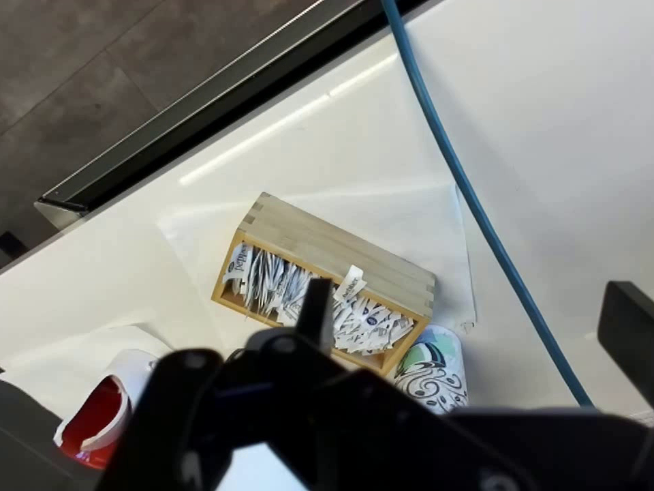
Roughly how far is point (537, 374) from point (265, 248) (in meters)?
0.315

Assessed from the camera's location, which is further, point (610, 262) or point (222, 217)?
point (222, 217)

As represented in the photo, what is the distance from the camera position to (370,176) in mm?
417

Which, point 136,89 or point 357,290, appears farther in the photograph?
point 136,89

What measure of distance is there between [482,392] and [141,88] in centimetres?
129.5

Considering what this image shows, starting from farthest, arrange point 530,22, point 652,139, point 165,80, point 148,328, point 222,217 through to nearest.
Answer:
point 165,80 → point 148,328 → point 222,217 → point 652,139 → point 530,22

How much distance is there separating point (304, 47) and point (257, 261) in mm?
181

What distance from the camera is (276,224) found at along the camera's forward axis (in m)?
0.425

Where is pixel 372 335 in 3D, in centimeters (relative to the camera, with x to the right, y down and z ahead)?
(4.0, 7.9, 43.5)

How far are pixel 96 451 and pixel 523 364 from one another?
0.477 m

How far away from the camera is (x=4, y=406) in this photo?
78.6cm

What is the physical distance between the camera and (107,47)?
140.6 centimetres

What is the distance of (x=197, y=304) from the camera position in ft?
1.833

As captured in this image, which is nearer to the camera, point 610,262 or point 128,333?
point 610,262

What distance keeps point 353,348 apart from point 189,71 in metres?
1.157

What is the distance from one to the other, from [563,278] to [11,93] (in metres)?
1.686

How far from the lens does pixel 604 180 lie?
370 millimetres

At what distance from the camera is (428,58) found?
35.1cm

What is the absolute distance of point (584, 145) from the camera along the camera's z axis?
358mm

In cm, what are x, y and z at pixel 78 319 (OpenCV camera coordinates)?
(-29.5, 8.9, 62.6)

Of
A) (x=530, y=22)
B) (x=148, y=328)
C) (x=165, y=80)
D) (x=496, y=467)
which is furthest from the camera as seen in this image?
(x=165, y=80)

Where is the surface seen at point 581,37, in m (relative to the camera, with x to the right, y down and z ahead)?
(0.169, -0.138, 0.319)

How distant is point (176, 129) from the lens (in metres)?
0.484
